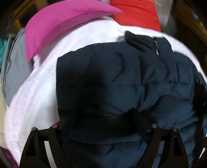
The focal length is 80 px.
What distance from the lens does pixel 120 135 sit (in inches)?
3.48

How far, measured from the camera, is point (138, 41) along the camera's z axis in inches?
6.71

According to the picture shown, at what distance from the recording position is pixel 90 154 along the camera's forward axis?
0.282ft

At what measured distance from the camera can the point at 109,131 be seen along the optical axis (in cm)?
9.3

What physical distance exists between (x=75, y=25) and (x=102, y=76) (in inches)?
9.76

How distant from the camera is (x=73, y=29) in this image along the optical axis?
232 millimetres

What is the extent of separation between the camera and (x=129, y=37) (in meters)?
0.186

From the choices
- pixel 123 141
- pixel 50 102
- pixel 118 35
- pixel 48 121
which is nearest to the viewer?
pixel 123 141

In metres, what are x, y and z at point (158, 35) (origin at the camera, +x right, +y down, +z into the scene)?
(0.318, -0.309, 0.297)

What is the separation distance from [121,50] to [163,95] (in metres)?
0.136

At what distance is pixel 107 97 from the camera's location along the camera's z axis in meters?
0.108

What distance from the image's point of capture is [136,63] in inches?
5.53

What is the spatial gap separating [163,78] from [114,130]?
12.5cm

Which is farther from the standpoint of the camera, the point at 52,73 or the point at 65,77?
the point at 52,73

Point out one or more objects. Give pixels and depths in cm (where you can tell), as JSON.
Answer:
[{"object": "pale pink bedspread", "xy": [38, 93], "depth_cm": 17.2}, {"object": "magenta pillow", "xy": [62, 21]}, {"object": "navy padded jacket", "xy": [122, 80], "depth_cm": 12.0}]

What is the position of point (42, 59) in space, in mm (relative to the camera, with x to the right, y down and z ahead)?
(-260, -124, 251)

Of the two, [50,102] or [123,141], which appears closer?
[123,141]

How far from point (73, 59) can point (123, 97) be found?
0.120 meters
